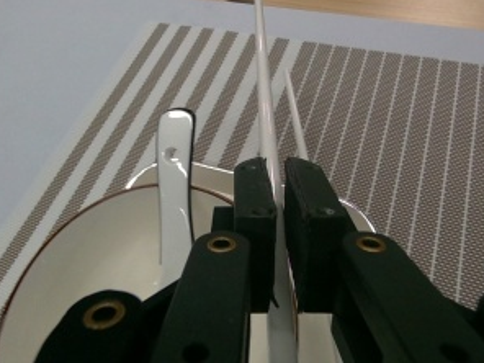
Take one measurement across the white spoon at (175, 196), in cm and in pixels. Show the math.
True size ~ 1.3 cm
Endpoints: (159, 196), (188, 197)
Apparent size = sqrt((188 - 159)**2 + (197 - 196)**2) = 29 px
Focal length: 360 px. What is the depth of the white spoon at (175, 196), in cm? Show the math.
Distance = focal length * true size / apparent size = 360 * 1.3 / 29 = 16.1 cm
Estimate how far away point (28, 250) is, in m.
0.229
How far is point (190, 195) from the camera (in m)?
0.150
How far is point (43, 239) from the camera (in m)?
0.231
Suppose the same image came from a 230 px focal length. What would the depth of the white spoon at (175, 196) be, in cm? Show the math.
Distance = focal length * true size / apparent size = 230 * 1.3 / 29 = 10.3 cm
